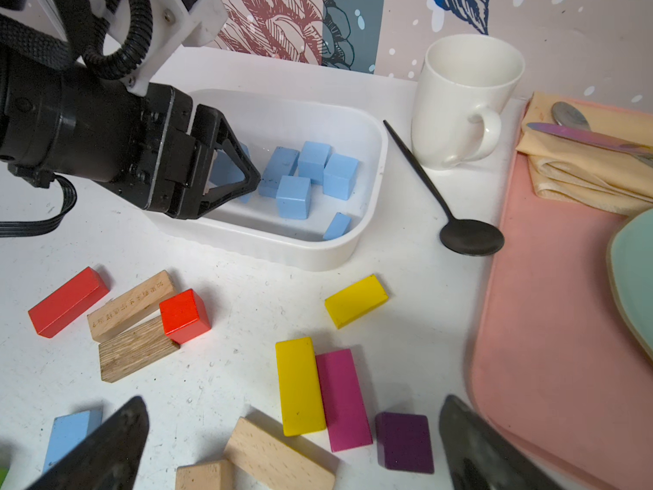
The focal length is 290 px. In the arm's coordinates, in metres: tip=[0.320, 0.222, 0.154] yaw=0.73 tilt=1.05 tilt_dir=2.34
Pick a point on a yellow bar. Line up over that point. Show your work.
Yellow bar: pixel (299, 382)
Where the gripper would land: (305, 432)
Gap right in the picture ≈ -0.005 m
Gap up in the picture ≈ 0.027 m
Picture right, in the arm's axes = (cos(yaw), sin(yaw)) = (cos(0.73), sin(0.73)) = (0.745, 0.667)
Picture up, in the arm's axes = (-sin(yaw), cos(yaw)) = (-0.667, 0.745)
Move = gap right × picture right + gap up × picture up = -0.005 × (0.745, 0.667) + 0.027 × (-0.667, 0.745) = (-0.022, 0.017) m
Goal = tip + move = (0.320, 0.222) + (-0.022, 0.017) = (0.298, 0.239) m
Distance to move = √((-0.022)² + 0.017²) = 0.028 m
Lined up before moving (within 0.02 m)? 0.028 ≥ 0.02, so no
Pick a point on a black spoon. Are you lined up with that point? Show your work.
Black spoon: pixel (465, 239)
Where the gripper would land: (305, 432)
Gap right in the picture ≈ 0.146 m
Gap up in the picture ≈ 0.141 m
Picture right, in the arm's axes = (cos(yaw), sin(yaw)) = (cos(0.73), sin(0.73)) = (0.745, 0.667)
Picture up, in the arm's axes = (-sin(yaw), cos(yaw)) = (-0.667, 0.745)
Move = gap right × picture right + gap up × picture up = 0.146 × (0.745, 0.667) + 0.141 × (-0.667, 0.745) = (0.015, 0.202) m
Goal = tip + move = (0.320, 0.222) + (0.015, 0.202) = (0.335, 0.424) m
Distance to move = √(0.015² + 0.202²) = 0.203 m
Lined up (within 0.02 m)? 0.203 ≥ 0.02, so no
